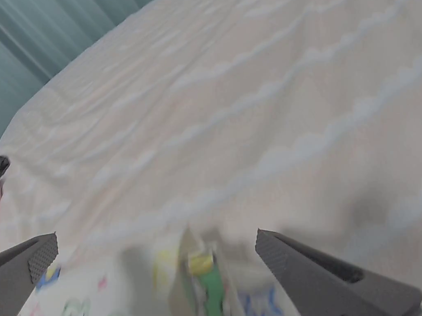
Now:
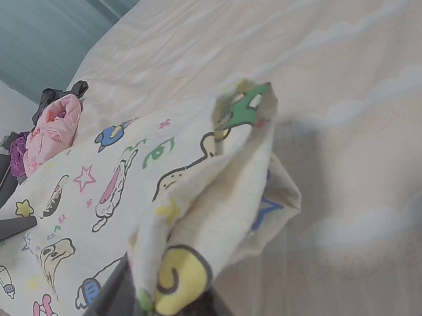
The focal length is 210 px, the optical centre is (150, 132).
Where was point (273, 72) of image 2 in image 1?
[224, 209]
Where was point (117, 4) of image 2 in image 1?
[48, 63]
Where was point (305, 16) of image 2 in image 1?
[257, 118]
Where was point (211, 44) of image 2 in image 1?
[143, 145]
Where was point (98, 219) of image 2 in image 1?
moved
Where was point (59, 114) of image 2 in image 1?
out of view
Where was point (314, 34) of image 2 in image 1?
[272, 149]
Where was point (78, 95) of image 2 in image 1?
out of view
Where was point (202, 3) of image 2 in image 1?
[131, 80]
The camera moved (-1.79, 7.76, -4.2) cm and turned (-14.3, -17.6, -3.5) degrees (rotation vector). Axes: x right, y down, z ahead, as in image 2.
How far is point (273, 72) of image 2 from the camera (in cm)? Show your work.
Match in image 1: (224, 209)
Lens distortion: too large to triangulate
Estimated depth ≈ 17.2 cm
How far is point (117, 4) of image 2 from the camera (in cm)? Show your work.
Match in image 1: (48, 63)
Lens distortion: too large to triangulate
Estimated depth ≈ 140.0 cm
